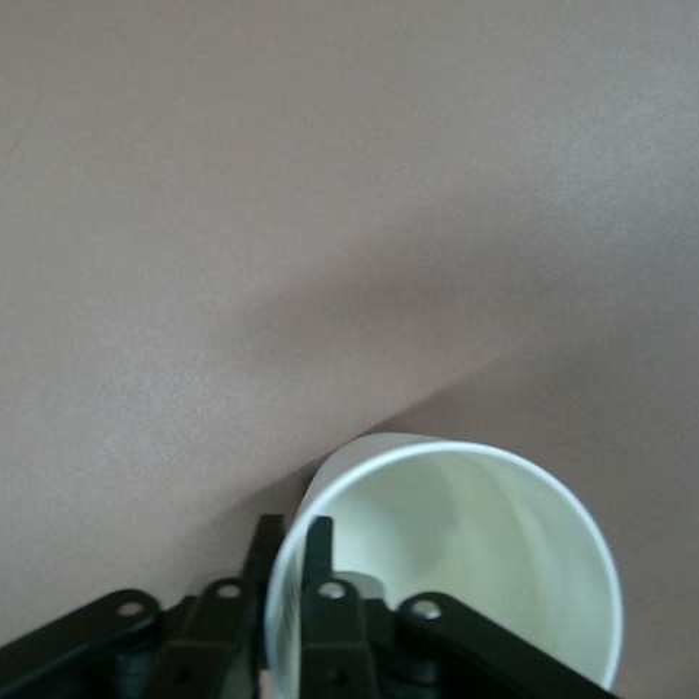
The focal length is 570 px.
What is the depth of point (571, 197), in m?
0.199
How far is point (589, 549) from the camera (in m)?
0.140
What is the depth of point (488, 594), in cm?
18.2
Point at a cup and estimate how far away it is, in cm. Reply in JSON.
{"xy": [465, 520], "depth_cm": 20.0}
